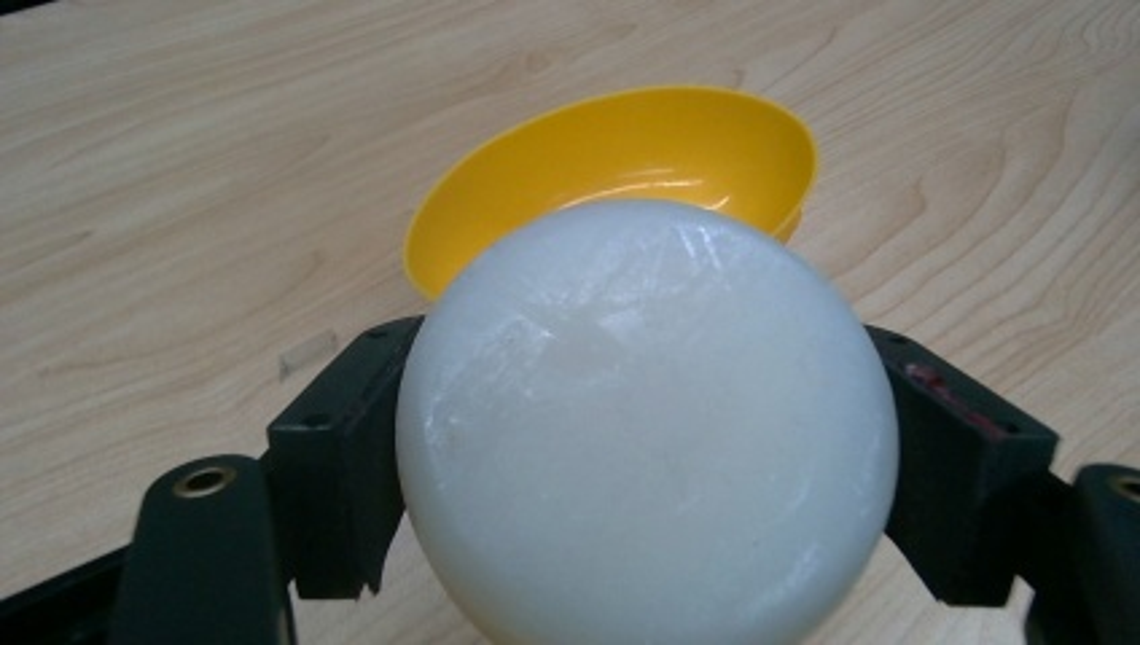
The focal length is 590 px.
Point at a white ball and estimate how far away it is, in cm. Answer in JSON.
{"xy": [646, 436], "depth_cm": 6.8}
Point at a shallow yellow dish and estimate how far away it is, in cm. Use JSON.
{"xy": [703, 146], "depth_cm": 19.4}
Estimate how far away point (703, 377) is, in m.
0.070
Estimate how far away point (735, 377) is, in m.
0.070
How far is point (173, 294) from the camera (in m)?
0.213
